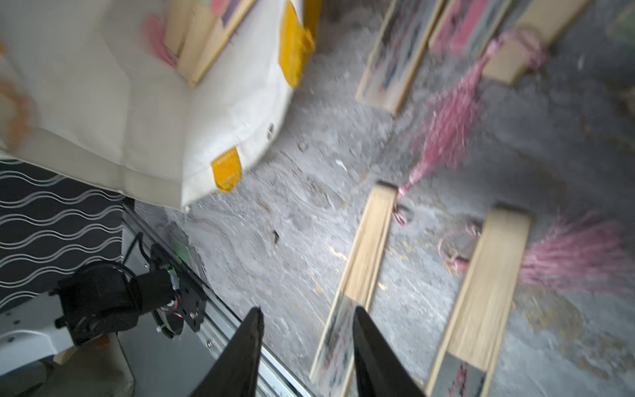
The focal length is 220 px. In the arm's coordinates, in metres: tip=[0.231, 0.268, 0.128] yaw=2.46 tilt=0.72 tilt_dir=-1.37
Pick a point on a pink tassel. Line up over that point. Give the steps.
Pink tassel: at (446, 128)
Going straight down, the gripper lands at: (388, 254)
Error right in the picture ≈ 0.042 m
Error up in the picture ≈ 0.096 m
Picture right, in the arm's axes = (cos(yaw), sin(yaw)) = (cos(2.46), sin(2.46)) = (-0.777, 0.630)
Picture up, in the arm's axes = (-sin(yaw), cos(yaw)) = (-0.630, -0.777)
Move = error right × picture right + error up × picture up = 0.042 × (-0.777, 0.630) + 0.096 × (-0.630, -0.777) = (-0.093, -0.048) m
Goal = tip + move = (0.231, 0.268) + (-0.093, -0.048) = (0.138, 0.220) m
Length of the move = √((-0.093)² + (-0.048)²) = 0.105 m
Already lined up (within 0.02 m)? 0.105 ≥ 0.02, so no
